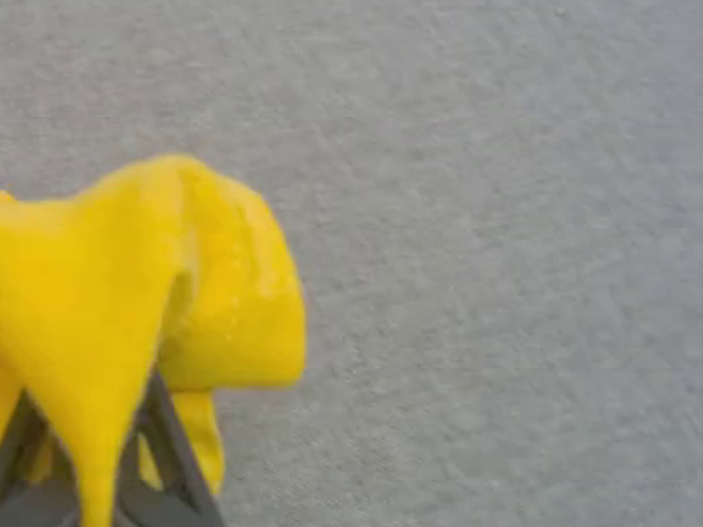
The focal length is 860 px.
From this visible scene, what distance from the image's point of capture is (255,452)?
16.0 cm

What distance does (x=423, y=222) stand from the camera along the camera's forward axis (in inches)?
7.77

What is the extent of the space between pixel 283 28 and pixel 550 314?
0.303ft

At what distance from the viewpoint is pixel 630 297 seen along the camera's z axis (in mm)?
199

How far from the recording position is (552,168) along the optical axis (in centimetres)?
21.3

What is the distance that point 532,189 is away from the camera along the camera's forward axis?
0.685 feet

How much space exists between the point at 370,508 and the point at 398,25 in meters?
0.124

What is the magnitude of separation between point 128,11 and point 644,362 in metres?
0.140

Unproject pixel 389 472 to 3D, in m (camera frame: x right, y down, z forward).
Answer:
(0.007, 0.038, 0.165)

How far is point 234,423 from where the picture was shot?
16.2cm

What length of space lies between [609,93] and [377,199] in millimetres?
67

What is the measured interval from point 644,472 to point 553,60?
0.336 feet

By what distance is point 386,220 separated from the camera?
7.68 inches

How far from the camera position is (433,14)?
0.234 metres

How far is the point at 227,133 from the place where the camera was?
0.199 metres

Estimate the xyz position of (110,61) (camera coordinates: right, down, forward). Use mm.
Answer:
(-57, -50, 205)

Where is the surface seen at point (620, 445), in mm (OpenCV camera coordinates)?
(47, 34, 180)

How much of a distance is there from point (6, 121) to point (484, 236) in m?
0.108
